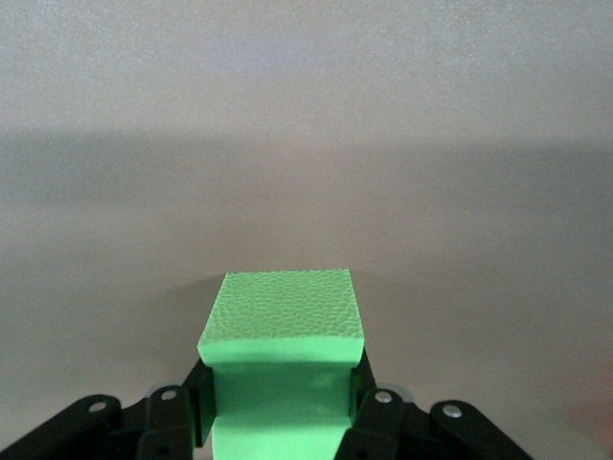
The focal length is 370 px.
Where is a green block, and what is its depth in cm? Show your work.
Pixel: (282, 342)
Edges: (212, 368), (357, 363)
Span in the image = sqrt((357 - 212)^2 + (368 - 363)^2) = 145 px
Physical span ≈ 5.1 cm
Depth = focal length * physical span / span in the image = 370 * 5.1 / 145 = 13.0 cm
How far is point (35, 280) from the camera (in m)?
0.180
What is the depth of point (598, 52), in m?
0.150
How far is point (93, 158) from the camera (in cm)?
16.0
